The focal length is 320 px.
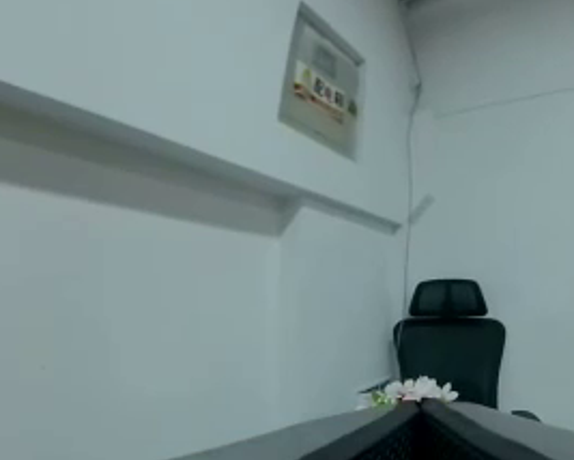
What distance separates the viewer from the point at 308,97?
121.5cm

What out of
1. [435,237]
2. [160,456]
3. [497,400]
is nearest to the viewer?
[160,456]

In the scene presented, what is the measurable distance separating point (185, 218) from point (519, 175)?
1.332 meters

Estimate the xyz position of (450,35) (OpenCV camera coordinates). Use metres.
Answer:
(0.864, -1.162, 1.566)

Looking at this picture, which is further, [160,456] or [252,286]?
[252,286]

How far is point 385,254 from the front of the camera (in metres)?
1.494

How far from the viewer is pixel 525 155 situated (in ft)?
3.849

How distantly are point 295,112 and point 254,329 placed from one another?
76.2cm

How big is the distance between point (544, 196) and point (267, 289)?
1.200 m

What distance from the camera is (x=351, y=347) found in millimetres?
1271

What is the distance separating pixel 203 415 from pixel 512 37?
213.8cm

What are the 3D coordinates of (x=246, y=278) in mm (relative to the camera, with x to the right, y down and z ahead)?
(-136, 157, 1102)

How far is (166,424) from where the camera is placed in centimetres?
85.8

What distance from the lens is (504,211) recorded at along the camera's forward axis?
121.0 centimetres

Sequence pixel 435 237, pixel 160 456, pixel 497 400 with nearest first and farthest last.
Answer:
pixel 160 456 → pixel 497 400 → pixel 435 237

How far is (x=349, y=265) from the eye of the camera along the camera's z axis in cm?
131.2

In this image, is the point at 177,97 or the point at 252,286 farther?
the point at 252,286

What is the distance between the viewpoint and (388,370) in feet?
4.613

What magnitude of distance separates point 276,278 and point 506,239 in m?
0.981

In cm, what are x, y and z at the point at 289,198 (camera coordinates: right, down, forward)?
(0.6, -11.3, 121.3)

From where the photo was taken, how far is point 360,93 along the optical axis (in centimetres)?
142.0

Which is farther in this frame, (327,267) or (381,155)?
(381,155)

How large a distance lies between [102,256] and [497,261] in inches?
55.55
